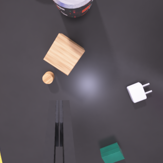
The gripper should point straight at the block at 111,153. How far must it move in each in-plane direction in millimetres? Count right and down as positive.

(131, 256)

The distance from the gripper fingertips to the cylinder at 48,77 is what in millimetres?

209

If I wanted my jaws lined up with the charger, how far would I slide sideways in millimetres? Positive means right.

172

Looking down the gripper's axis, how far ahead of the tips is the charger in millimetres?

170

How far must the end effector move forward until its tips are level with the block at 111,153 in millimetres?

135

